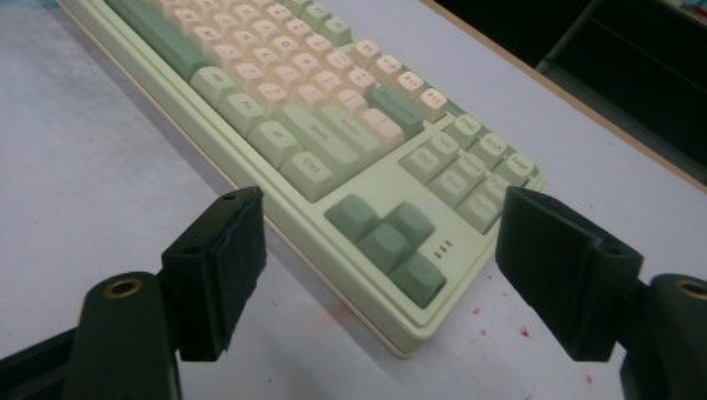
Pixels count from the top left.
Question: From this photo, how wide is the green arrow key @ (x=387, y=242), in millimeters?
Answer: 17

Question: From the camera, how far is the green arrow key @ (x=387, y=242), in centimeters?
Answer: 15.2

